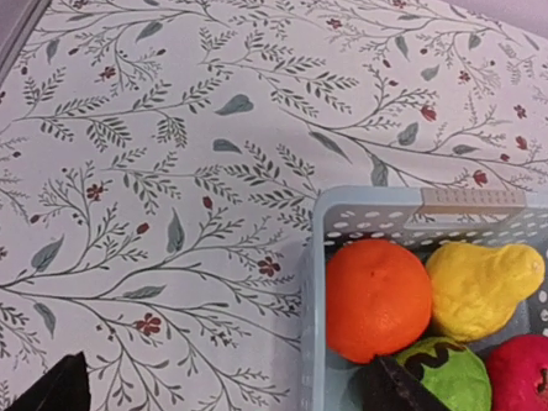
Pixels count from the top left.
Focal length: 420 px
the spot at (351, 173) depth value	32.6 cm
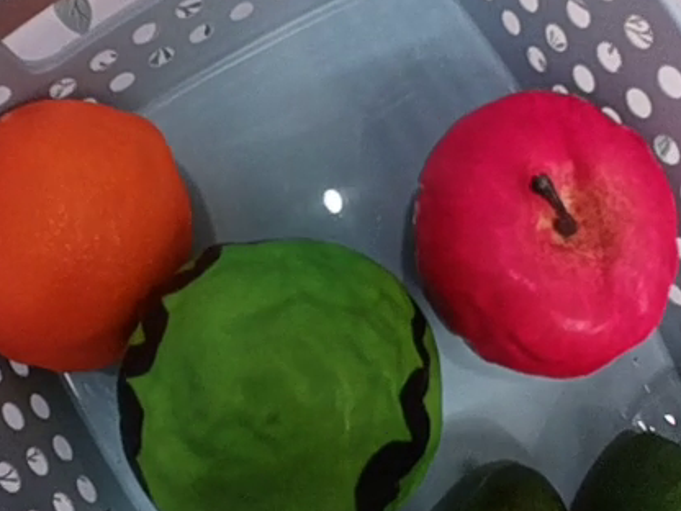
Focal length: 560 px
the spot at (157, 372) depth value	10.7 cm
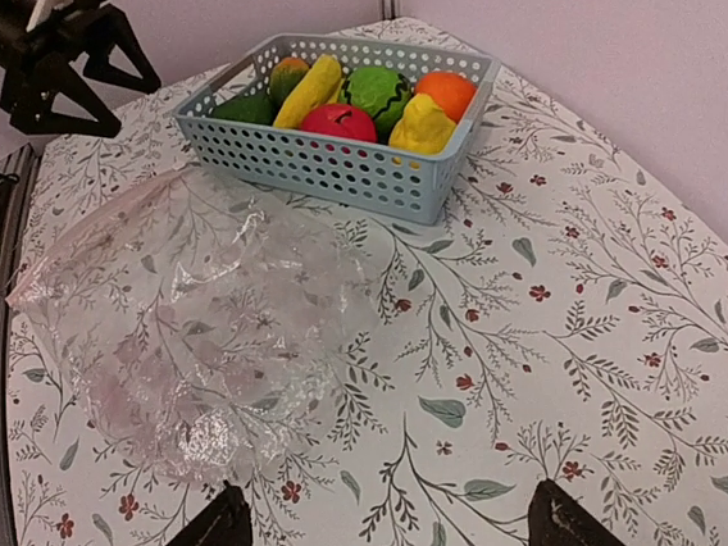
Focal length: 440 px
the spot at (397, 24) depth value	70.5 cm
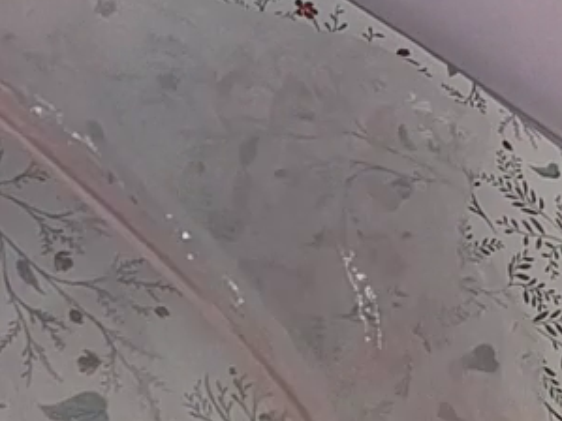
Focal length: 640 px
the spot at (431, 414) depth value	34.0 cm
